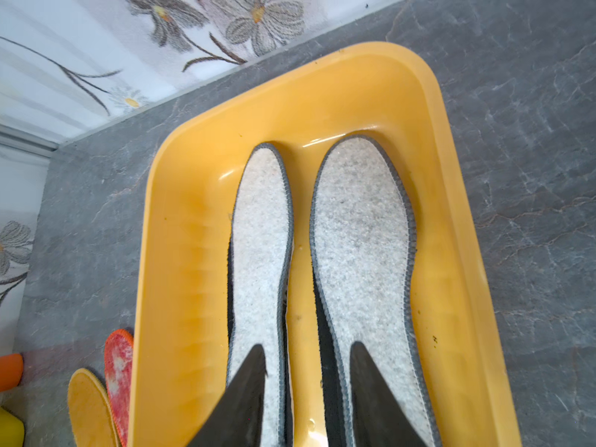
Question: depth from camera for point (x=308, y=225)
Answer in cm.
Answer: ~22.7 cm

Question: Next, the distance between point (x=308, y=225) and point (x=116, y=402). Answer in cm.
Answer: ~32.0 cm

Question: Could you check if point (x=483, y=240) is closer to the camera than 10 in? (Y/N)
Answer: Y

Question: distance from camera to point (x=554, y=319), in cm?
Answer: ~14.9 cm

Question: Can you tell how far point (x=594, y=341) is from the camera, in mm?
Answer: ~140 mm

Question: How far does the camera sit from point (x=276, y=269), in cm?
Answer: ~20.8 cm

